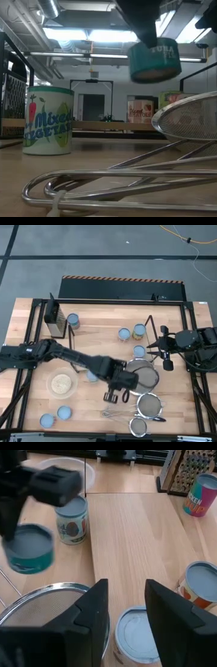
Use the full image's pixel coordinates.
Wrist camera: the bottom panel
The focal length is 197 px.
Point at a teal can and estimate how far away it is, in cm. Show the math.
Location: (29, 548)
Opposite edges: (26, 524), (29, 573)
Size in the image = √((29 − 26)² + (573 − 524)²) = 49 px
True size ≈ 6.7 cm
Distance from the camera = focal length × true size / size in the image = 197 × 6.7 / 49 = 26.9 cm
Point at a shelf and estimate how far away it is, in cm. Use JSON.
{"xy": [157, 534], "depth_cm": 39.5}
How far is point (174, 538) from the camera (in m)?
0.392
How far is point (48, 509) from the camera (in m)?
0.475
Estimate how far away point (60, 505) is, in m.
0.177
